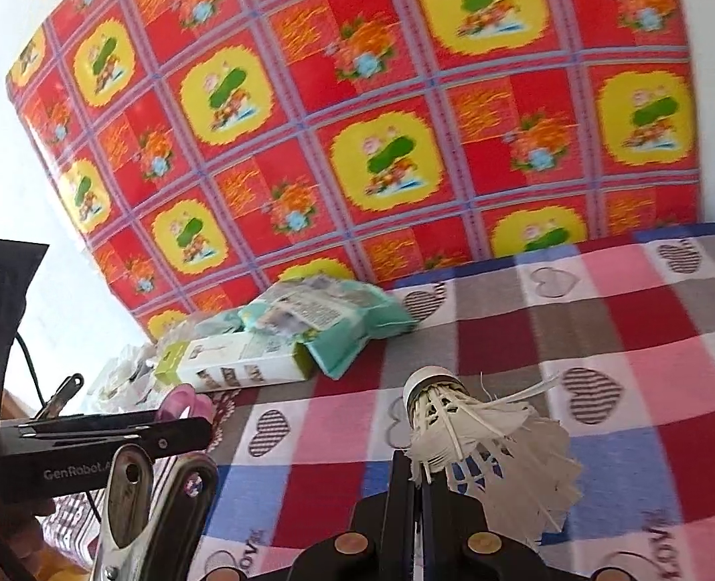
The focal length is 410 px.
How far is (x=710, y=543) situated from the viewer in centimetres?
13.6

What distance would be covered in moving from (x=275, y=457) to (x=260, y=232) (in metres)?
0.292

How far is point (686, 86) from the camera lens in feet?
0.975

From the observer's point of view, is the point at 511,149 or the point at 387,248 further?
the point at 387,248

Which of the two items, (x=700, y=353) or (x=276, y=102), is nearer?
(x=700, y=353)

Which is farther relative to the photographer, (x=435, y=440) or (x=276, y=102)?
(x=276, y=102)

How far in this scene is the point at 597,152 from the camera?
14.78 inches

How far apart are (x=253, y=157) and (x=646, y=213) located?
469 millimetres

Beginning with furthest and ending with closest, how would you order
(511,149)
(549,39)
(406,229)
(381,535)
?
(406,229) → (511,149) → (549,39) → (381,535)

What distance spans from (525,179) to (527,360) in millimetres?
212

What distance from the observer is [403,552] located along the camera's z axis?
7.2 cm

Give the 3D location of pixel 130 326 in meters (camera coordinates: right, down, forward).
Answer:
(-0.437, 0.052, 0.702)

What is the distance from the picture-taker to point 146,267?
0.596 m

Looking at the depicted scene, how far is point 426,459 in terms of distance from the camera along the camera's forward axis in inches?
4.63

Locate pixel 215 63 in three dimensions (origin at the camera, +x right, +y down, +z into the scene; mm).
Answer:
(-171, -266, 406)

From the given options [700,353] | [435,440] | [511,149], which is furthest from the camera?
[511,149]

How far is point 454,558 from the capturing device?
6.9 cm

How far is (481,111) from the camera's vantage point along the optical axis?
38.9 centimetres

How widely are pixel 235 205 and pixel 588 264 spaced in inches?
16.79

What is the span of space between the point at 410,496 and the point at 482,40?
0.408m

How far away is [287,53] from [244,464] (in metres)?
0.421

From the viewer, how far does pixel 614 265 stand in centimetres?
37.6

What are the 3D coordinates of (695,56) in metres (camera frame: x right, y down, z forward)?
(0.334, -0.276, 0.275)
